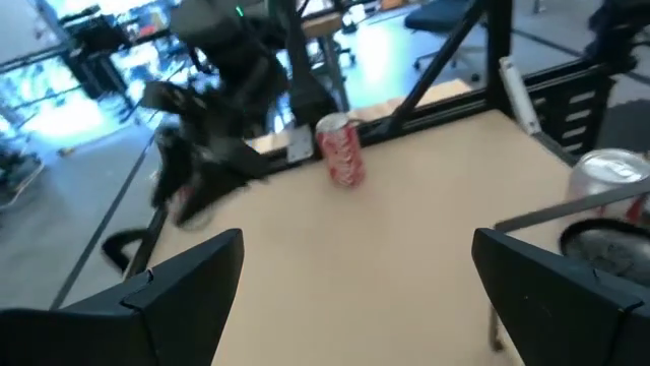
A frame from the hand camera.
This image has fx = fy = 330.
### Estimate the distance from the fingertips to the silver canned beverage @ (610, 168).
34.8 centimeters

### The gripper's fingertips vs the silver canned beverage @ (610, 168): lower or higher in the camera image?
lower

